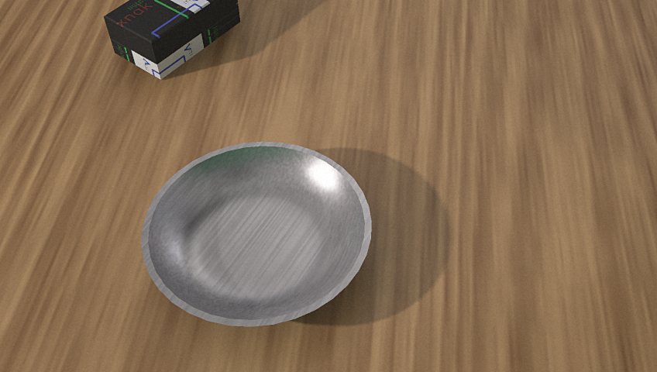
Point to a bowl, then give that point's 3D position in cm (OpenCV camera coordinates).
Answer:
[256, 234], at (-3.3, 2.2, 32.5)

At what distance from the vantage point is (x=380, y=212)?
0.337 metres

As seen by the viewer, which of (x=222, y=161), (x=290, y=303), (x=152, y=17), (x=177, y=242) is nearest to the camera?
(x=290, y=303)

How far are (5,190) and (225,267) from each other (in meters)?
0.124

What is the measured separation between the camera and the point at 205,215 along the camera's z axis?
0.332m

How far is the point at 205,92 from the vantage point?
394 mm

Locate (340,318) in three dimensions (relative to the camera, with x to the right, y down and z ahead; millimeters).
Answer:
(5, 56, 301)

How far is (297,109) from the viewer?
0.384 meters

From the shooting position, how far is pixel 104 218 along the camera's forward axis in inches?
13.31

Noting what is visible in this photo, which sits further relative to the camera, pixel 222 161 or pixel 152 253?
pixel 222 161

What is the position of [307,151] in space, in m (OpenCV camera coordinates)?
(-0.010, -0.016, 0.339)

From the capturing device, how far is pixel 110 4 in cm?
44.8

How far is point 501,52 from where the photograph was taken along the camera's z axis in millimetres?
412

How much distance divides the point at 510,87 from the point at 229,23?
168mm

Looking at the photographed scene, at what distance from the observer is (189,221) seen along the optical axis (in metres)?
0.328

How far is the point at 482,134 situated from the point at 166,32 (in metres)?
0.178

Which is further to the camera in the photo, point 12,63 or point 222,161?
point 12,63

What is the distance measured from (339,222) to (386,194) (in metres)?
0.034
